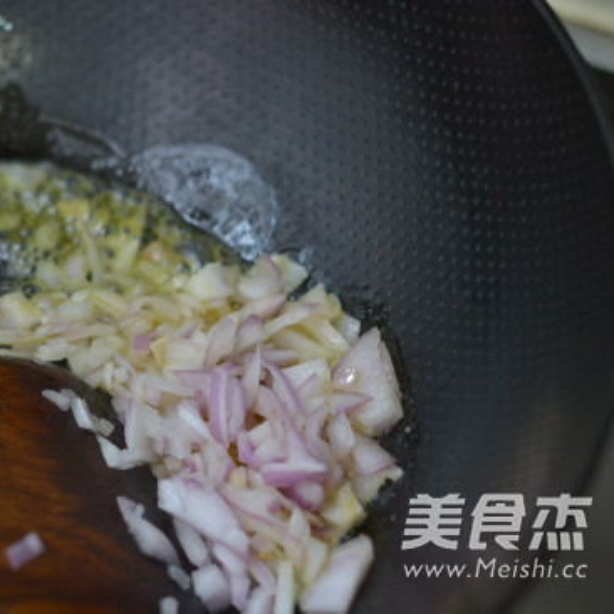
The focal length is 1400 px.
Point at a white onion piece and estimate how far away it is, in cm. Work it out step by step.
Location: (369, 383)
Edges: (361, 336), (381, 431)
Span in the image = sqrt((381 - 361)^2 + (431 - 336)^2) = 97 px
Actual span ≈ 1.8 cm
Distance = focal length * actual span / span in the image = 1400 * 1.8 / 97 = 26.0 cm
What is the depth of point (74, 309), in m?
0.28
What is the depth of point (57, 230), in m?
0.30
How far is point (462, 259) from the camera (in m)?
0.26
